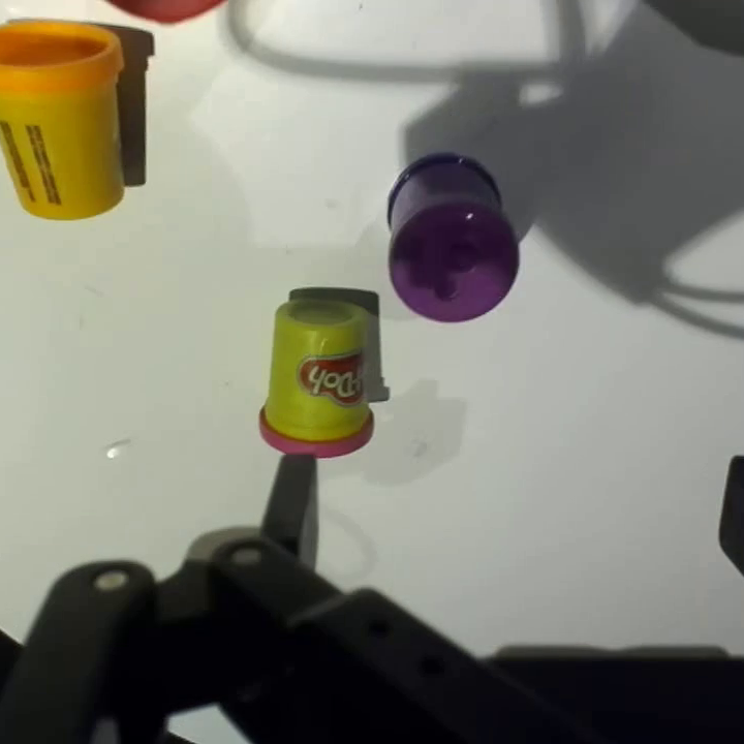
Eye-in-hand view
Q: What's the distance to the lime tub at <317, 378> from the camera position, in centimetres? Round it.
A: 29 centimetres.
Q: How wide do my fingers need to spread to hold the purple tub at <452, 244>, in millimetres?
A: 43 millimetres.
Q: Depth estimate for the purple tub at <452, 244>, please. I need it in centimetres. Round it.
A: 25 centimetres.
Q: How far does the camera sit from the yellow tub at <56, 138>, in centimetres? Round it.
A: 25 centimetres.
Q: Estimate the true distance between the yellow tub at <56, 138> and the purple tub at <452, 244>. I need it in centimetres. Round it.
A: 13 centimetres.
